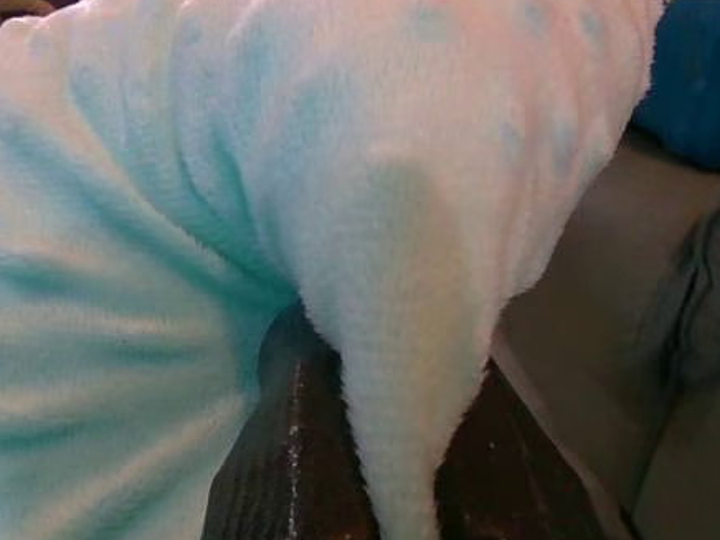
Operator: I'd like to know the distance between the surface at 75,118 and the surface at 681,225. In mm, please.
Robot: 591
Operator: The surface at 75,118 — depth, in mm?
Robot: 111
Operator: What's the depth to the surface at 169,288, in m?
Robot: 0.11
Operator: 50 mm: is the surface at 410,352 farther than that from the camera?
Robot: Yep
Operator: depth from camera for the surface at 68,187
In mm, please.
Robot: 106
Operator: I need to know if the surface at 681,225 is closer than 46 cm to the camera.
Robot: Nope
